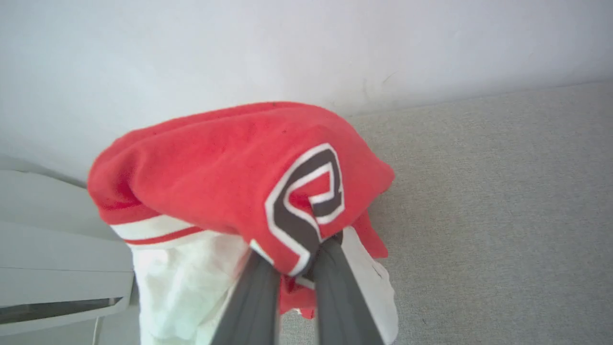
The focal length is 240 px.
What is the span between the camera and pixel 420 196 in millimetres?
292

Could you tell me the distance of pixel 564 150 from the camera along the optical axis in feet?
0.949

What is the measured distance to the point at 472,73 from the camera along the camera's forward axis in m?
0.369

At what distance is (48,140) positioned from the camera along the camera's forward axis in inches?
21.87

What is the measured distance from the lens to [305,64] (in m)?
0.361

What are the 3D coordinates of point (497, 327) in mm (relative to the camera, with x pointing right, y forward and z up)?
(191, 218, -159)

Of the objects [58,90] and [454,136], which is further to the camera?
[58,90]

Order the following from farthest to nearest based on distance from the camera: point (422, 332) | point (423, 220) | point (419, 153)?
point (419, 153)
point (423, 220)
point (422, 332)

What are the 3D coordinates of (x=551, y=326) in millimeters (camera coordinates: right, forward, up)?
(243, 209, -157)

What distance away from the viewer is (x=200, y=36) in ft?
1.033

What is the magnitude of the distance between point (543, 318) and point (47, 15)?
662 millimetres

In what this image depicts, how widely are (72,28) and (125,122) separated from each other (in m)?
0.246

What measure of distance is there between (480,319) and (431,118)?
259 mm

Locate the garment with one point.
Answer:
(230, 178)

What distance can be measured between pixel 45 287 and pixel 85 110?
0.369 m

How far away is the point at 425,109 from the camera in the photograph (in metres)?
0.364

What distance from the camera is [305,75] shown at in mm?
382

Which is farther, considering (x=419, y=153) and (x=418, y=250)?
(x=419, y=153)
